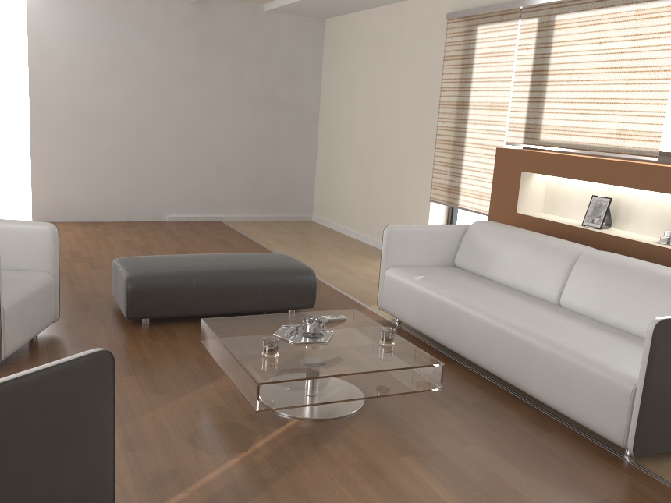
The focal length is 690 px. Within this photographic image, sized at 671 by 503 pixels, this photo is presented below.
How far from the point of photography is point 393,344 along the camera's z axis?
3362 millimetres

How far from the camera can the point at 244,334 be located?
3.37 m

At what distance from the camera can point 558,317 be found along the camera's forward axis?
3803 millimetres

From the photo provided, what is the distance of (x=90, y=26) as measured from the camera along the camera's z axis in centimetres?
745

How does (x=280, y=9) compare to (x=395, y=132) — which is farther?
(x=280, y=9)

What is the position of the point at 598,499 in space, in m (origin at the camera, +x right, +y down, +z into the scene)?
(1.01, 0.95, 2.67)

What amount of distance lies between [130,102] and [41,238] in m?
4.19

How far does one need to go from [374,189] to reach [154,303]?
375 centimetres

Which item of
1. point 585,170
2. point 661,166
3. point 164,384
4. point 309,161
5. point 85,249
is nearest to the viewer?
point 164,384

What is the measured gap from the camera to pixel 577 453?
3036mm

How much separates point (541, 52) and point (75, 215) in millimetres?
5278

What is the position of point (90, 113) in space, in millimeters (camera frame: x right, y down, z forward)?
(-2721, -1531, 7628)

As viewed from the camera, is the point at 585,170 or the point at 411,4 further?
the point at 411,4

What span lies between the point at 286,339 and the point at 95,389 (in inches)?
54.6

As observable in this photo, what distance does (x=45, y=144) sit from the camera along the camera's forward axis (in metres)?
7.49

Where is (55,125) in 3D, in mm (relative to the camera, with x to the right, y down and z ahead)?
(-3053, -1379, 7496)

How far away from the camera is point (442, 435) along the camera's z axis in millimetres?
3110

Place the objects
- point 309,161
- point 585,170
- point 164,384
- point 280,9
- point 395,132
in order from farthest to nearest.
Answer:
1. point 309,161
2. point 280,9
3. point 395,132
4. point 585,170
5. point 164,384

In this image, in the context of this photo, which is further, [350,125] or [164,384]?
[350,125]

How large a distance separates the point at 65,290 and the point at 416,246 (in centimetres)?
256

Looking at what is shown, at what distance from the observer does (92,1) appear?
7.41 m

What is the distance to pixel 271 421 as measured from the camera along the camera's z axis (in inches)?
123

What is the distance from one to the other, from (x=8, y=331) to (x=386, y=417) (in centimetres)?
193
